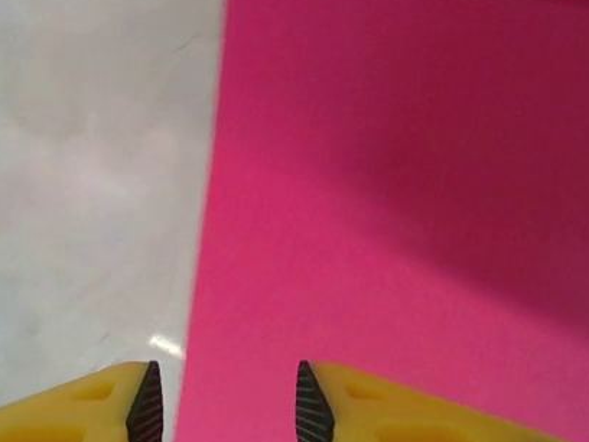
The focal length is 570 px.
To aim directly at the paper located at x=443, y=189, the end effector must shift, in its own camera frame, up.
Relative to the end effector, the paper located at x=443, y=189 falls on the right.
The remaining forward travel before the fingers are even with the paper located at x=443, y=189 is 2 cm.
